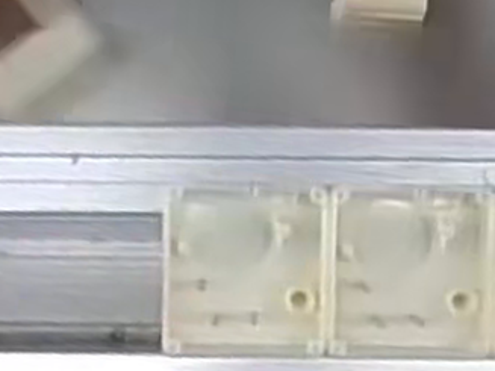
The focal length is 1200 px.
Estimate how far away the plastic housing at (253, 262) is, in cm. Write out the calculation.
Edge pixels: (245, 188), (245, 356)
Physical size ≈ 5.2 cm
Apparent size = 356 - 188 = 168 px
Distance = focal length · physical size / apparent size = 1200 · 5.2 / 168 = 37.1 cm
